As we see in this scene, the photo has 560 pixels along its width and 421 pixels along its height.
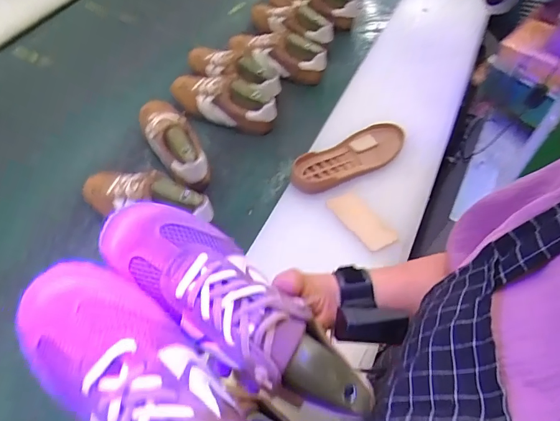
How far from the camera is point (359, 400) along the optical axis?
0.352m

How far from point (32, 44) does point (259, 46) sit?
0.620 meters

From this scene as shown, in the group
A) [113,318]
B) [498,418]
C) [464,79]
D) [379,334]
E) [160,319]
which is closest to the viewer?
[498,418]

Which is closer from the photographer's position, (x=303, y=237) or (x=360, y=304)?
(x=360, y=304)

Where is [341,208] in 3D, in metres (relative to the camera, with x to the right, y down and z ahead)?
(0.109, -0.003, 0.751)

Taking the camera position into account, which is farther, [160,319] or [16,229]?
[16,229]

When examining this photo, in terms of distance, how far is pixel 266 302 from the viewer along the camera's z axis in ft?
1.072

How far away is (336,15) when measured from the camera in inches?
46.06

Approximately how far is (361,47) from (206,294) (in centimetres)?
101.3

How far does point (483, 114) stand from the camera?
124.4 cm

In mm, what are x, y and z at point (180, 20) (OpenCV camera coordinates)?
(-309, -589, 1323)

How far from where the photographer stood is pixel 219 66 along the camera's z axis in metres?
1.018

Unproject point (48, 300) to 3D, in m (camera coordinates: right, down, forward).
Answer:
(-0.142, 0.055, 0.263)

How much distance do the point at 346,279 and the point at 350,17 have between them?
99.0 cm

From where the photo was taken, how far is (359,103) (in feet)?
3.393

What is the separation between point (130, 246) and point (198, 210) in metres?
0.439

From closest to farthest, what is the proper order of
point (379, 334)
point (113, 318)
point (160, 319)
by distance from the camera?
1. point (113, 318)
2. point (160, 319)
3. point (379, 334)

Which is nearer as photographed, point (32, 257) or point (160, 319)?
point (160, 319)

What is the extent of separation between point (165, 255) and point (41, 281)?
0.082m

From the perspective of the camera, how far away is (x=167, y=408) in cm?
26.2

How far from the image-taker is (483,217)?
415 millimetres

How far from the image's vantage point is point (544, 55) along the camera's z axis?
35.01 inches

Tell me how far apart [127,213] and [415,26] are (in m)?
1.119
